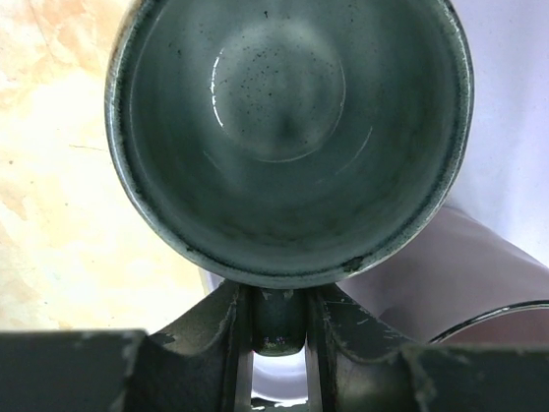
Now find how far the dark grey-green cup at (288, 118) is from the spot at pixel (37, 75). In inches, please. 4.4 in.
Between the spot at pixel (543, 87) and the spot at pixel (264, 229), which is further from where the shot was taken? The spot at pixel (543, 87).
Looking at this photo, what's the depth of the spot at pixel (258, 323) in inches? 3.3 in.
